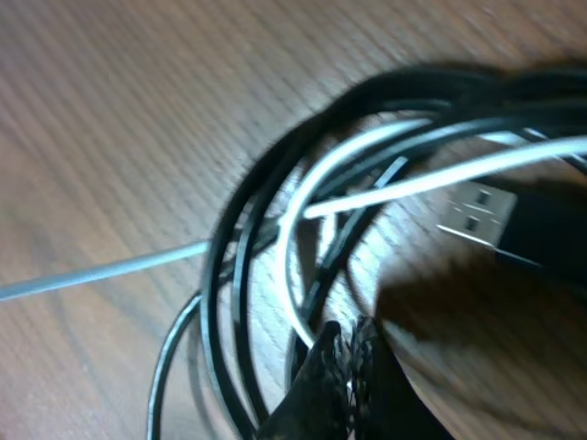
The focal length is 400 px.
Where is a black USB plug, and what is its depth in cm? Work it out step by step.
Position in the image: (568, 240)
Edge pixels: (532, 267), (550, 198)
Size in pixels = √((550 - 532)² + (267 - 198)²) = 71 px
Actual size ≈ 1.4 cm
Distance = focal length · actual size / size in pixels = 400 · 1.4 / 71 = 7.9 cm
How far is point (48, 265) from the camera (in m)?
0.166
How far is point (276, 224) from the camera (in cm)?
10.7
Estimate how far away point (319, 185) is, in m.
0.091
